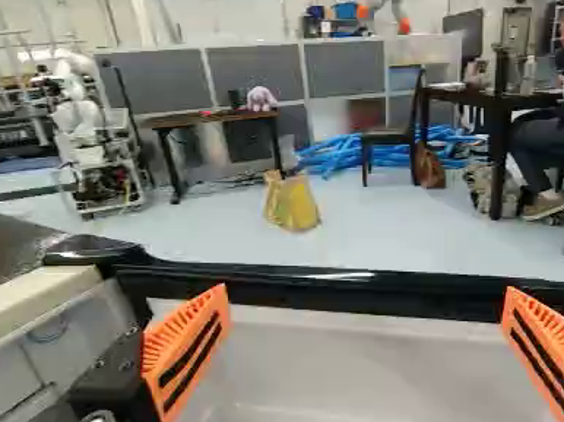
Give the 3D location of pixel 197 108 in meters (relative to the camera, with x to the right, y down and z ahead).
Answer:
(-0.720, -0.914, 3.424)

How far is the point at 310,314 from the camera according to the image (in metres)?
0.300

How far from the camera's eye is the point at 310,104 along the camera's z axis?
3.652 metres

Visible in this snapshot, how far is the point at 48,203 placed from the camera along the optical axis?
3.800 meters

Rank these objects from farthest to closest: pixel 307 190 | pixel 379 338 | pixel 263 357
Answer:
pixel 307 190, pixel 263 357, pixel 379 338

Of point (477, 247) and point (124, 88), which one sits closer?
point (477, 247)

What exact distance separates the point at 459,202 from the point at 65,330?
2460 mm

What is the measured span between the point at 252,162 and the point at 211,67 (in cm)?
91.0

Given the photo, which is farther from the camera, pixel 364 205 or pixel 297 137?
pixel 297 137

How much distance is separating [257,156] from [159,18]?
4.934 ft

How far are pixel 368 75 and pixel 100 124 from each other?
8.003ft

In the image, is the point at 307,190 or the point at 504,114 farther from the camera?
the point at 307,190

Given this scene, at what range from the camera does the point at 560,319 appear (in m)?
0.122

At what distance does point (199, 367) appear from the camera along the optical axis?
0.530 feet

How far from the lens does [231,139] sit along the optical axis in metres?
3.561

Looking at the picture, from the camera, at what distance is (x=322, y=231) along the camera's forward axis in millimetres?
2299

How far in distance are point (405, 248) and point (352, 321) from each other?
1.752 meters

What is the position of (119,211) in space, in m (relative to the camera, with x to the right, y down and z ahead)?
(-1.305, 0.010, 3.282)

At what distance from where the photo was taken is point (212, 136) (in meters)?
3.535

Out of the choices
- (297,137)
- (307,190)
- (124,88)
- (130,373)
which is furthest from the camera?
(297,137)

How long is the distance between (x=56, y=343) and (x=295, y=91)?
3436 mm

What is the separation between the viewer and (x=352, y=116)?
375.8 centimetres

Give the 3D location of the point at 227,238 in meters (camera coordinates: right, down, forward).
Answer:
(-0.339, 0.189, 2.435)
